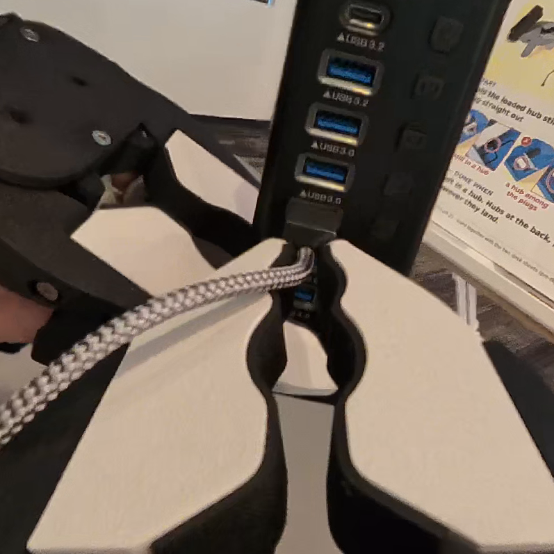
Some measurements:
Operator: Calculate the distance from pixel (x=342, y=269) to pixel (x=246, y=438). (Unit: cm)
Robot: 4.7 centimetres
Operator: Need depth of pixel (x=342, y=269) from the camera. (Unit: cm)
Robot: 11.4 centimetres
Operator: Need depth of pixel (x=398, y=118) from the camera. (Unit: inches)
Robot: 5.7 inches
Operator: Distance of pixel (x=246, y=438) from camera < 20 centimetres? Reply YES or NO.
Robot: YES
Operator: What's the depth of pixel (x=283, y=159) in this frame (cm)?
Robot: 15.4 centimetres
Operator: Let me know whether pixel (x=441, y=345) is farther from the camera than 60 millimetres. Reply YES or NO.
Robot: YES
